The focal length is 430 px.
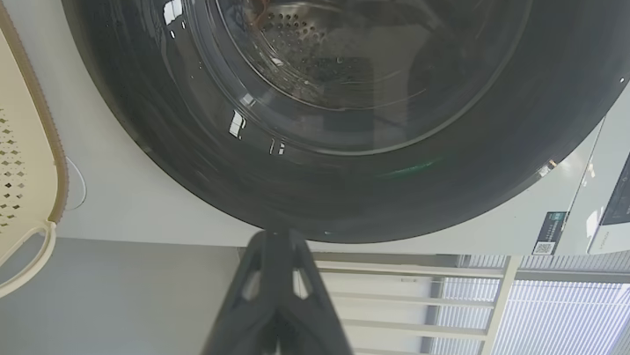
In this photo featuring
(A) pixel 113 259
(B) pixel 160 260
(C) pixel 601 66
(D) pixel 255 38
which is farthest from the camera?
(B) pixel 160 260

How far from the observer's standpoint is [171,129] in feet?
1.295

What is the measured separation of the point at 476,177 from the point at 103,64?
35.1 cm

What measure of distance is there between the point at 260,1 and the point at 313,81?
0.091 meters

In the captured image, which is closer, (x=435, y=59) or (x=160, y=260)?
(x=435, y=59)

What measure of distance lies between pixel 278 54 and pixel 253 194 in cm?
14.1

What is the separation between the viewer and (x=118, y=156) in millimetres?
470

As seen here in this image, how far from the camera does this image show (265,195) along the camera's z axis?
0.433 metres

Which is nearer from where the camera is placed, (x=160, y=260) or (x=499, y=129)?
(x=499, y=129)

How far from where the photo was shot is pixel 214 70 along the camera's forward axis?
40.3 centimetres

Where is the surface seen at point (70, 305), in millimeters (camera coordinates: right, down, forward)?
(-388, 205, 662)

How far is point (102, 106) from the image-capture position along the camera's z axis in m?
0.435

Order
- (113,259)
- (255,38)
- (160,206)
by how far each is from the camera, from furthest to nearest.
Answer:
(113,259) → (160,206) → (255,38)

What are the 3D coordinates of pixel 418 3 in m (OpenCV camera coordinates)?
(0.090, -0.150, 0.373)

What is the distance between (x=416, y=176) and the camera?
42.1cm

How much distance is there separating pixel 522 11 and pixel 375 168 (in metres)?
0.181

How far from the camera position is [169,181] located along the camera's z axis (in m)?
0.484

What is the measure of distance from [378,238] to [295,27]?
0.224 metres

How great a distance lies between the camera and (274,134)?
428mm

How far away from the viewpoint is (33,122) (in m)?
0.430

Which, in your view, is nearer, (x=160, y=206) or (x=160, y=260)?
(x=160, y=206)

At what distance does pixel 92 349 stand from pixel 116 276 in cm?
13.3

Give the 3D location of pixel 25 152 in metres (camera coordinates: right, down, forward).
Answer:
(-0.312, -0.026, 0.442)
